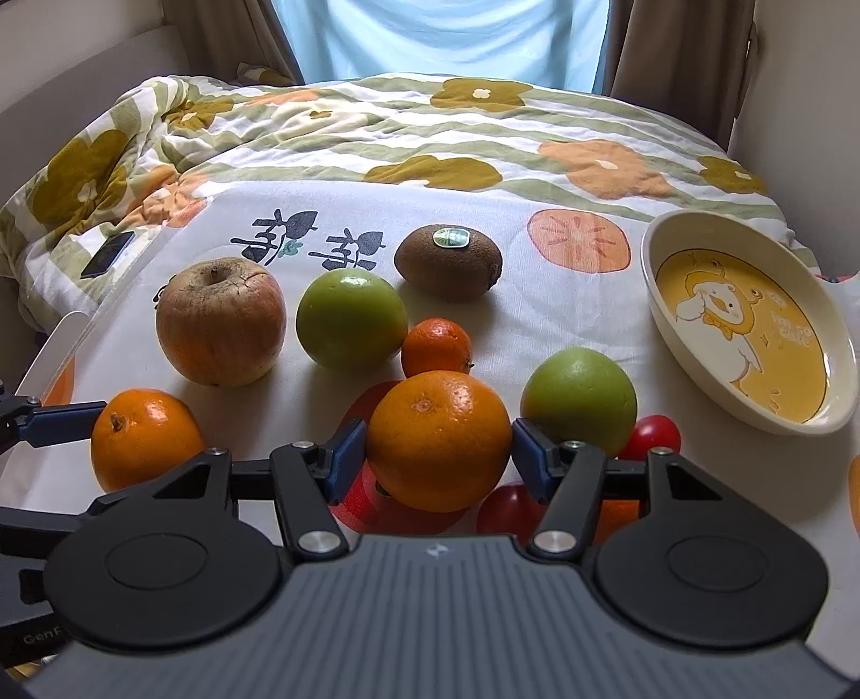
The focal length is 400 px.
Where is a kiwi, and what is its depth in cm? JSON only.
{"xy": [455, 275], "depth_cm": 22.2}
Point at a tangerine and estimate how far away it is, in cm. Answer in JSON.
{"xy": [440, 430], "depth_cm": 12.1}
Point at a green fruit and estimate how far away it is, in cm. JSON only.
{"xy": [580, 397], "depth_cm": 14.9}
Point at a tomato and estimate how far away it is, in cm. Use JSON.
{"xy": [655, 430], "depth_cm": 15.9}
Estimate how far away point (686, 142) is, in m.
0.865
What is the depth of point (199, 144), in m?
0.821
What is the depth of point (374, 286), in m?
0.189
